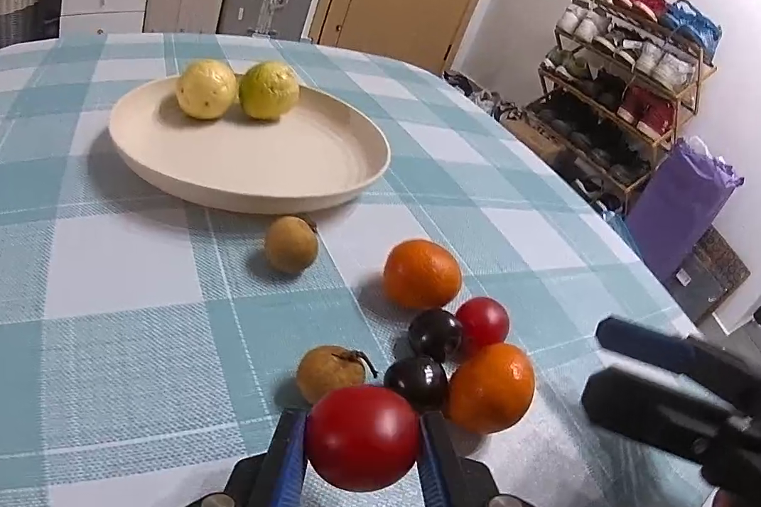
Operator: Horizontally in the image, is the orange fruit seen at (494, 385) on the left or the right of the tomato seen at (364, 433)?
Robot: right
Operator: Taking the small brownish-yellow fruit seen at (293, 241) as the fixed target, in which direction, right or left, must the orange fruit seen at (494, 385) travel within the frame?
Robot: left
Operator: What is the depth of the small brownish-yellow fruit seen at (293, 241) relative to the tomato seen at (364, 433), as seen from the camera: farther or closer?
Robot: farther
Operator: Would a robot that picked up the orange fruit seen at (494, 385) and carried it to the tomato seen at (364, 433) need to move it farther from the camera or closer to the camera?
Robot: closer
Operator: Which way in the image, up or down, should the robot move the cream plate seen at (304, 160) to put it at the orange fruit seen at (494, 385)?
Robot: down
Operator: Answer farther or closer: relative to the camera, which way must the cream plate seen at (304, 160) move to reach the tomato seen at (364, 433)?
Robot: closer
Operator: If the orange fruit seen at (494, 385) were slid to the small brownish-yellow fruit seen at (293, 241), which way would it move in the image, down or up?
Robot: up
